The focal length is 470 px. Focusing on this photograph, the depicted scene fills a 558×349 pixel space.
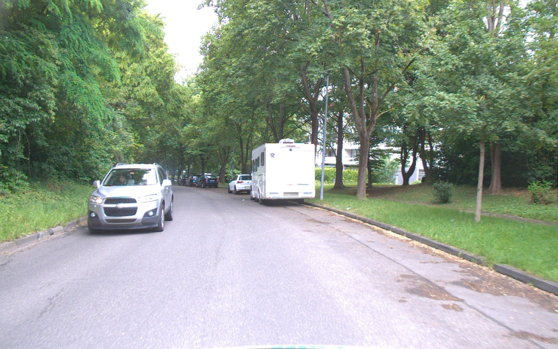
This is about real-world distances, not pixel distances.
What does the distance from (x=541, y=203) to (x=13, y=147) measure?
1973cm

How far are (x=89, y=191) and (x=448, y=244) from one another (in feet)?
48.6

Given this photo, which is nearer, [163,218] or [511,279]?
[511,279]

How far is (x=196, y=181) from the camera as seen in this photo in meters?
56.4

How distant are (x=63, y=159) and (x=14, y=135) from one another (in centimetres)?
504

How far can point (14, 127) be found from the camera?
12.5 meters

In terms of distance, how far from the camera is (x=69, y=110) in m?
19.5

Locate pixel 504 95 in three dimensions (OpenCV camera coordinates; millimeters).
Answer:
(5636, -1839, 11958)

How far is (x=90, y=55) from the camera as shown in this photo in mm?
15456

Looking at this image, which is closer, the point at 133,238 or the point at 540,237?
the point at 540,237

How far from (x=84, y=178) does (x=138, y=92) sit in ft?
41.9

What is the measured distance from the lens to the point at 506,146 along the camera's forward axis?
77.1ft

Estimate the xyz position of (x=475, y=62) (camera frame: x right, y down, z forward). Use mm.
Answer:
(4996, -2710, 12237)

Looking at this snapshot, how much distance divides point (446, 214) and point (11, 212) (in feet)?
40.2

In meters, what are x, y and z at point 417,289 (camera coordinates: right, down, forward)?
(1.84, 1.55, 6.47)

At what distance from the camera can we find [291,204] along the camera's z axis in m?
22.6

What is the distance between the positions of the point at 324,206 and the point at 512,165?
12.3 m

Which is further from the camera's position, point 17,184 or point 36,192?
point 36,192

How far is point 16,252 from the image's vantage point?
9118 mm

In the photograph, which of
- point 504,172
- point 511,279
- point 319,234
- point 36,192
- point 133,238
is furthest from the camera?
point 504,172

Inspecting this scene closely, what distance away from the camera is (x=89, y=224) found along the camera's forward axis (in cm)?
1398

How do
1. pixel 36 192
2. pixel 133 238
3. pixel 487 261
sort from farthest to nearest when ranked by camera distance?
1. pixel 36 192
2. pixel 133 238
3. pixel 487 261

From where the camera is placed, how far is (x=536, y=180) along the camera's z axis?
20.4 metres
